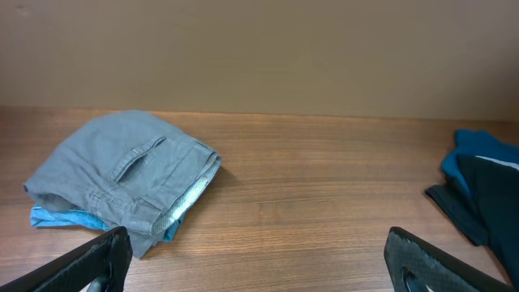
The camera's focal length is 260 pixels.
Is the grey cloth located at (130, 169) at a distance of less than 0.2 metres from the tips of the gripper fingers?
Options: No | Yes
No
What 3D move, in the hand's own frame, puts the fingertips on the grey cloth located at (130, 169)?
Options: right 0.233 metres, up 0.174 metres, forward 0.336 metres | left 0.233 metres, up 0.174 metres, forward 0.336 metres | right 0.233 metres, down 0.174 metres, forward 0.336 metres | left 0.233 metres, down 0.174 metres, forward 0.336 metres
left 0.233 metres, down 0.174 metres, forward 0.336 metres
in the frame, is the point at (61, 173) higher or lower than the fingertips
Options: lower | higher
higher
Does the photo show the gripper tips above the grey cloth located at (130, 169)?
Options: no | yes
no
